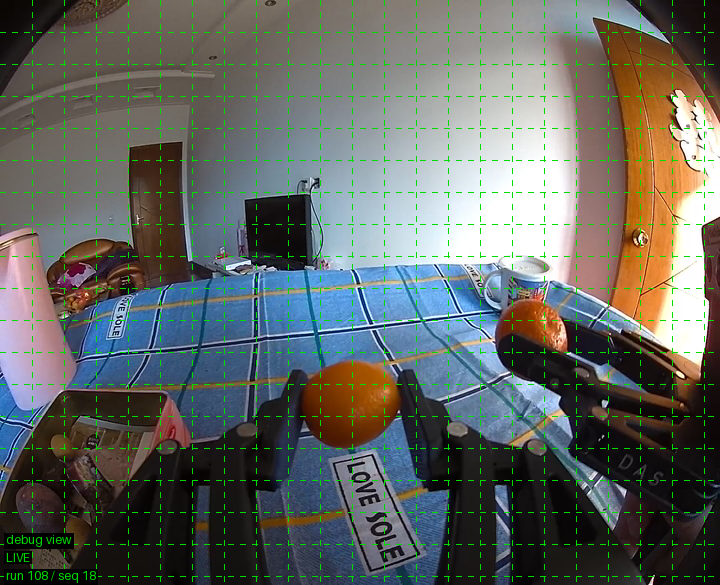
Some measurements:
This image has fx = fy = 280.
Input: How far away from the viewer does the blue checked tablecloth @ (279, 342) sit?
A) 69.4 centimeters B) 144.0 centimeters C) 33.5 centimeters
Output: C
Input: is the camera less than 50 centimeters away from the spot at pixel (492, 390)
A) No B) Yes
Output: B
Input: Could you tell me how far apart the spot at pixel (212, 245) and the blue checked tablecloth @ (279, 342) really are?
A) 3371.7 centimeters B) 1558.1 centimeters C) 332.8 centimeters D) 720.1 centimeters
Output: C
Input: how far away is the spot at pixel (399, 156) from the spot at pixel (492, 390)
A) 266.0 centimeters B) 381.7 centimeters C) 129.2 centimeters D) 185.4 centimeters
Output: C
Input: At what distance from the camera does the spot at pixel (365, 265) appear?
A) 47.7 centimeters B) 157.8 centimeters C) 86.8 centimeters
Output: B
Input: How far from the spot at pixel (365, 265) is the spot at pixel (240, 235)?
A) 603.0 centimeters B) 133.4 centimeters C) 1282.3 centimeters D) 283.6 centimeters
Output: B
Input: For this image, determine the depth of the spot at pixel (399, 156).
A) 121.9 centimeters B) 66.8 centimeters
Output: A
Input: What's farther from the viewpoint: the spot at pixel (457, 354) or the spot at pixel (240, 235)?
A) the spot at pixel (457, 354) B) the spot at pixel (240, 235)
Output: B
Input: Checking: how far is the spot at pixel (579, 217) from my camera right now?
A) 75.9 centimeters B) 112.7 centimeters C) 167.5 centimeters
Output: A
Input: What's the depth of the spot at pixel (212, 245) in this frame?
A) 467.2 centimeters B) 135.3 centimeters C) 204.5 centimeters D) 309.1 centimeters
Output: D
